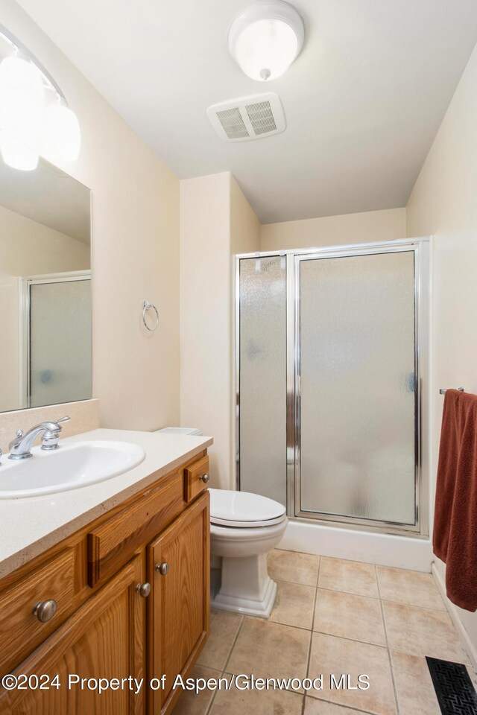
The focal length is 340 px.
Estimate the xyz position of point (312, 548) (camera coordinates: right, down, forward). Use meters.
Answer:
(0.46, 1.18, 2.11)

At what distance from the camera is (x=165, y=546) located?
0.97 metres

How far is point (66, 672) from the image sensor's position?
25.1 inches

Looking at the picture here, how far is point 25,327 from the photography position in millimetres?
1200

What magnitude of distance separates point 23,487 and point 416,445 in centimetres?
196

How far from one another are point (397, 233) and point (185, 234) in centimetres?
172

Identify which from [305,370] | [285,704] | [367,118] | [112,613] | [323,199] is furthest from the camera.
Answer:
[323,199]

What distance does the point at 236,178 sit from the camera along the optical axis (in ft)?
7.51

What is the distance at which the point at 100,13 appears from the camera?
1.21 metres

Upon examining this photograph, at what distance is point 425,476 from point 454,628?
28.2 inches

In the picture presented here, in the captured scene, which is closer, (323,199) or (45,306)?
(45,306)

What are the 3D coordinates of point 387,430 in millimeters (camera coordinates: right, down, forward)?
(893, 437, 2045)

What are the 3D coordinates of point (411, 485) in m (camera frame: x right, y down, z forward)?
(1.02, 0.75, 2.01)

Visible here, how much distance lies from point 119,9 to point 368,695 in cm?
256

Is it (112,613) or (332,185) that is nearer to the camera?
(112,613)

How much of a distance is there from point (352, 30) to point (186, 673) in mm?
2296

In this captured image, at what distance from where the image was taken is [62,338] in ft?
4.48

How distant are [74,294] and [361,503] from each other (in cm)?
195

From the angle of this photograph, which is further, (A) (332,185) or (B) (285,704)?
(A) (332,185)

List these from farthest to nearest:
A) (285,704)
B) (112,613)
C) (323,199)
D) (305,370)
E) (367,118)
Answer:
1. (323,199)
2. (305,370)
3. (367,118)
4. (285,704)
5. (112,613)

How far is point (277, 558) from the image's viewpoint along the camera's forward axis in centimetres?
205

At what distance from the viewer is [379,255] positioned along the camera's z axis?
2061 mm

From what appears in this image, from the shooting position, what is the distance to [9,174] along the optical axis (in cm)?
115
